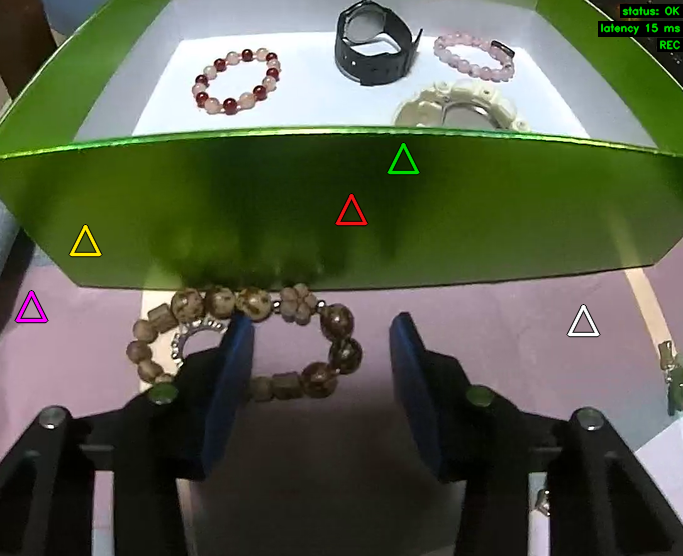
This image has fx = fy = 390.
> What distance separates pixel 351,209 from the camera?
3.8 inches
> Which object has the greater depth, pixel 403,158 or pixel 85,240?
Pixel 85,240
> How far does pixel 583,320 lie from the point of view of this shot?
5.3 inches
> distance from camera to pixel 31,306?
4.7 inches
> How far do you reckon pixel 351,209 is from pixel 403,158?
0.8 inches
